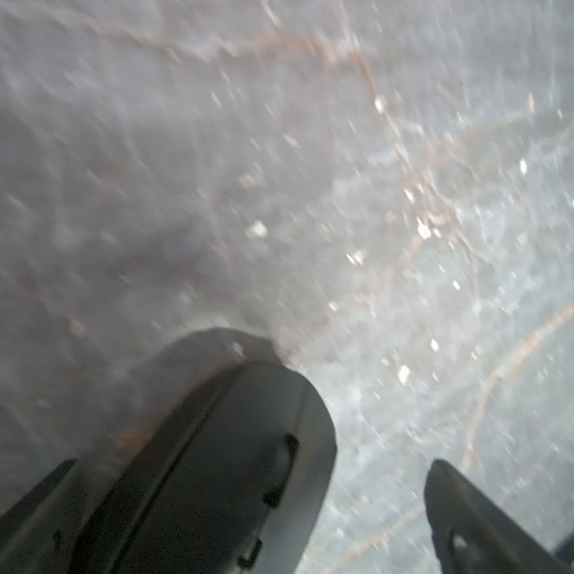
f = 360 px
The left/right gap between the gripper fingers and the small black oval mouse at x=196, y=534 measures 1.3 centimeters to the left.
